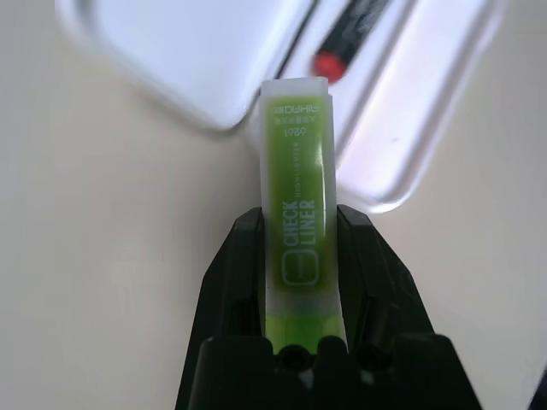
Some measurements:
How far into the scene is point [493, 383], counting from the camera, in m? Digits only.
0.153

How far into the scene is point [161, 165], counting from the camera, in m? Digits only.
0.171

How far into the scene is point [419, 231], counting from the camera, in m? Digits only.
0.162

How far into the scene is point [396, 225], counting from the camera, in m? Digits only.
0.163

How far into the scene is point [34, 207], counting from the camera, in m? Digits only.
0.174

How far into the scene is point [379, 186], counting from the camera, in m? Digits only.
0.164

